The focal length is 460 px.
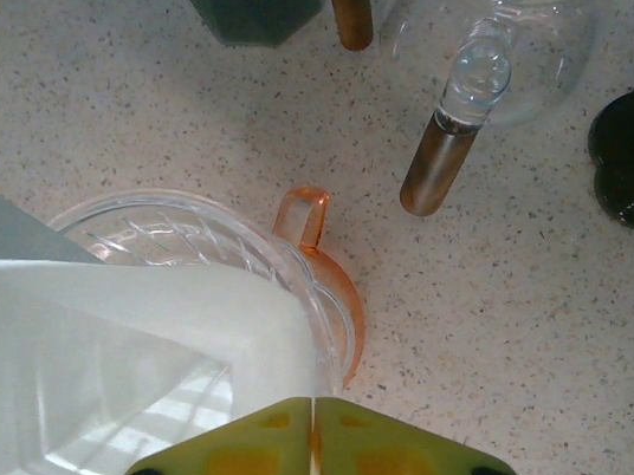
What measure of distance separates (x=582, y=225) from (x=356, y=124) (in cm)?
14.1

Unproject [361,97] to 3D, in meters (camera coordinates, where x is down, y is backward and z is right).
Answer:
(-0.086, -0.286, 0.027)

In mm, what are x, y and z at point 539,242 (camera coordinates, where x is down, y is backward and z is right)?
(3, -263, 126)

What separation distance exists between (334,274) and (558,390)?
140mm

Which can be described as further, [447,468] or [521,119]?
[521,119]

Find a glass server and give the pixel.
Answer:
[506,20]

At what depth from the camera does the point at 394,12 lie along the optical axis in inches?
11.32

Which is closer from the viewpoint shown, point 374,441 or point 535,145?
point 374,441

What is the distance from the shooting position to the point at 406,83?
0.927ft

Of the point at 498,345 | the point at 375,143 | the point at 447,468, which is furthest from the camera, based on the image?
the point at 375,143

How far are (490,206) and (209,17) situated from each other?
0.20 metres

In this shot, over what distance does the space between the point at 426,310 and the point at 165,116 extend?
0.21 m

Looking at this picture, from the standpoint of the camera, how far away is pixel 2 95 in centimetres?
32.4

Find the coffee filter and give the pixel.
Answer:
(104, 338)

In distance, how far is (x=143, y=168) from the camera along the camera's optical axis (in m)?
0.30

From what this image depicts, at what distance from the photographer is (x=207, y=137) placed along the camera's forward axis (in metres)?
0.30

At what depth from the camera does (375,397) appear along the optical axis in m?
0.27

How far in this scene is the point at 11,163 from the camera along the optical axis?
31.8 cm

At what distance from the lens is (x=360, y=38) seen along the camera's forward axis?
0.26 metres
